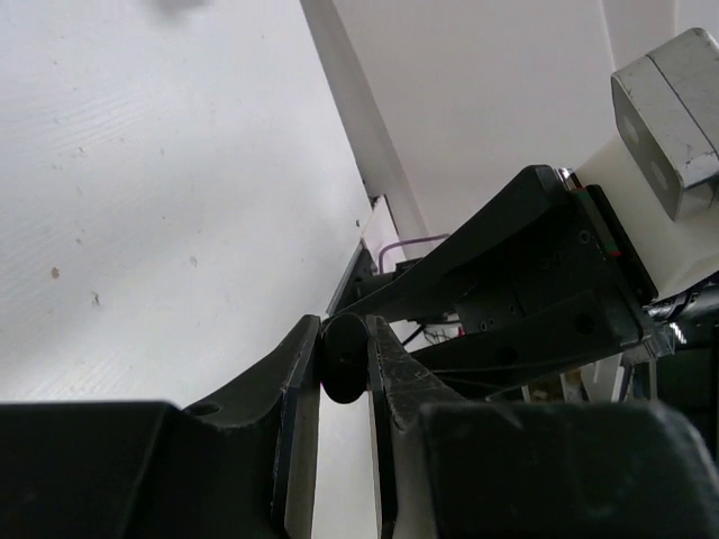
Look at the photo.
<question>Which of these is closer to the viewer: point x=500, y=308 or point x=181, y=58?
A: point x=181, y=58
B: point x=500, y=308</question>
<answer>B: point x=500, y=308</answer>
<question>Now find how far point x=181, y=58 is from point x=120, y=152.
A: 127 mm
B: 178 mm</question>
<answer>A: 127 mm</answer>
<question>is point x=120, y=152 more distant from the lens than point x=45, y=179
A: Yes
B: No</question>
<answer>A: Yes</answer>
